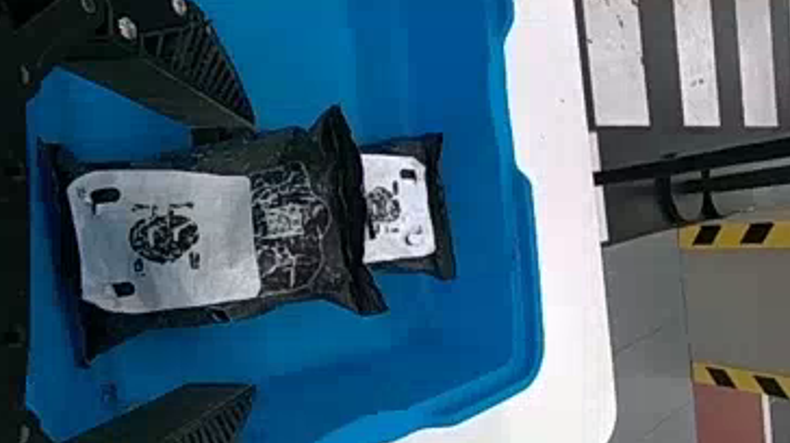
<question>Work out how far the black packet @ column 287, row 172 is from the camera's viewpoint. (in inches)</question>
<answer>Approximately 7.6 inches.</answer>
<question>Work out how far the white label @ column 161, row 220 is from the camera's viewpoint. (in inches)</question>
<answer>Approximately 7.0 inches.</answer>
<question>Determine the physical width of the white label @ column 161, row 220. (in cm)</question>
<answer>Just about 6.4 centimetres.</answer>
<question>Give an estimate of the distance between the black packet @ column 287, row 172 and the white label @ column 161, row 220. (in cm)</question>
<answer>Just about 5.1 centimetres.</answer>
